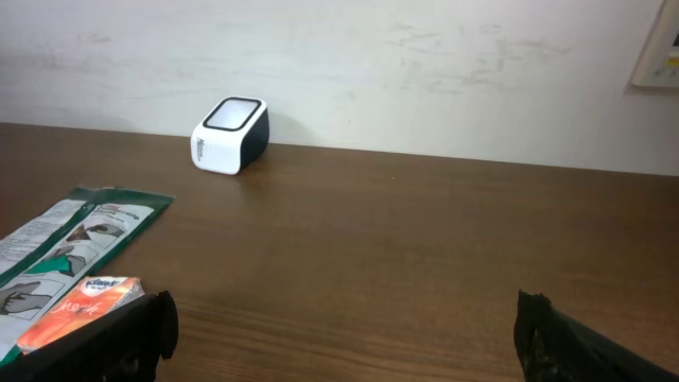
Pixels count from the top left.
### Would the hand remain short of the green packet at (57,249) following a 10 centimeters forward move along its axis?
Yes

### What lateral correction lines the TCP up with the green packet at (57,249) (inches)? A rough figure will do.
The lateral move that lines the hand up with the green packet at (57,249) is 11 inches to the left.

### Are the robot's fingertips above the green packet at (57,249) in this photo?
No.

